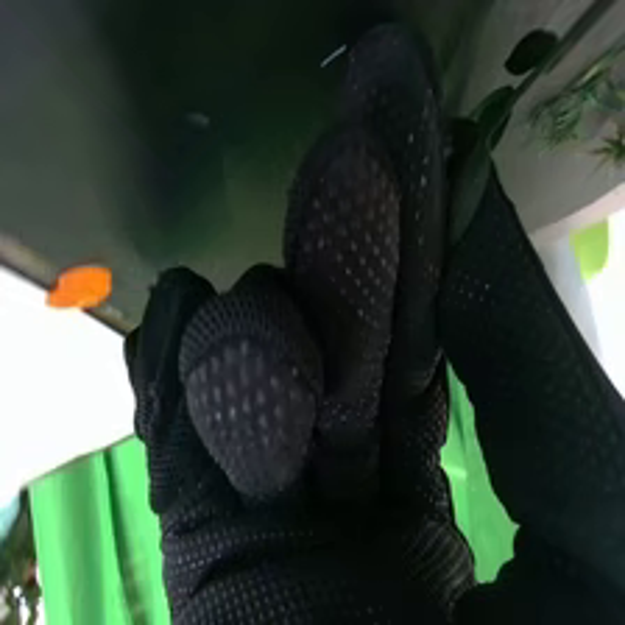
1. I want to know how far the spot at pixel [606, 249] is from the camera. (in millimeters)
2152
2. I'd like the distance from the camera to the spot at pixel [104, 592]. (in millimeters)
1146
3. Judge whether the spot at pixel [140, 590] lies more than 1500 mm away from the camera.
No.
4. So how far away from us is the spot at pixel [132, 551] in this picture in millimeters?
1159
